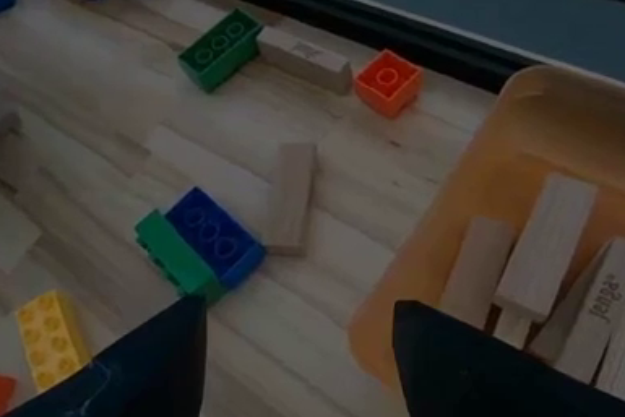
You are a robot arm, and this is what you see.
(1) The yellow brick @ (47, 322) is not as close as the green brick @ (221, 52) to which side edge of the photo, left or right?
Solution: right
(2) Assuming the lens faces north, is the green brick @ (221, 52) west or east of the yellow brick @ (47, 322)?
Solution: east
(3) If the wooden block @ (541, 255) were moved farther out on its current side of the gripper, which way would it go in the image, right or left?
Solution: right
